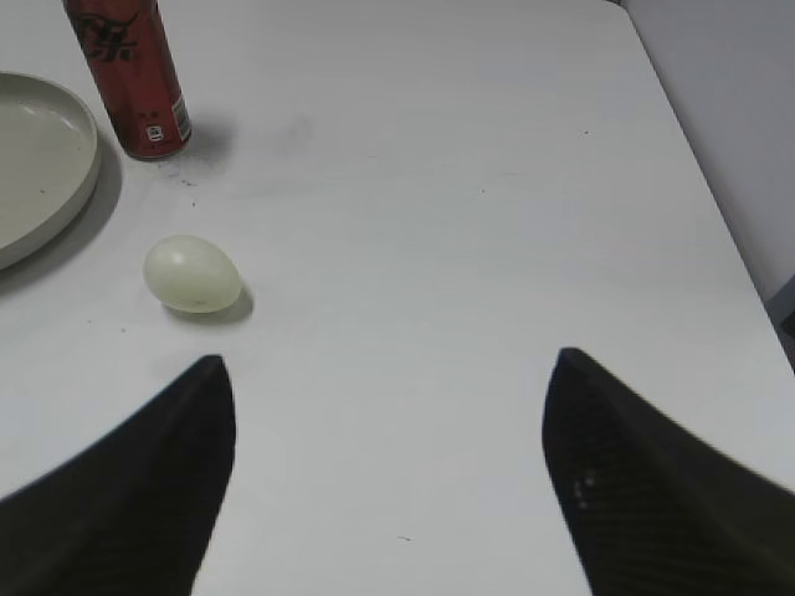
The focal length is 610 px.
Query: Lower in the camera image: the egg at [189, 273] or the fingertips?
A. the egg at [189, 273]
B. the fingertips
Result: B
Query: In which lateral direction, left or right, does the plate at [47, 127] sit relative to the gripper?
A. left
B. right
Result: A
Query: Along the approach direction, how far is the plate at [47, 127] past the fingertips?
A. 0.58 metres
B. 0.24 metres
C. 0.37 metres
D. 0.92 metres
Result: C
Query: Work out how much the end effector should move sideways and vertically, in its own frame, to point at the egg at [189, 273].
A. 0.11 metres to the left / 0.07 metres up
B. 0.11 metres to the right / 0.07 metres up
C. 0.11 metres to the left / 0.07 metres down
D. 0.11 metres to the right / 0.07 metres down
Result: C
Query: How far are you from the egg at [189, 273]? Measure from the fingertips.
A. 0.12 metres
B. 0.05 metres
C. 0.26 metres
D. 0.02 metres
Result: C
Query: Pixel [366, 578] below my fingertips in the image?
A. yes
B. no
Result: A
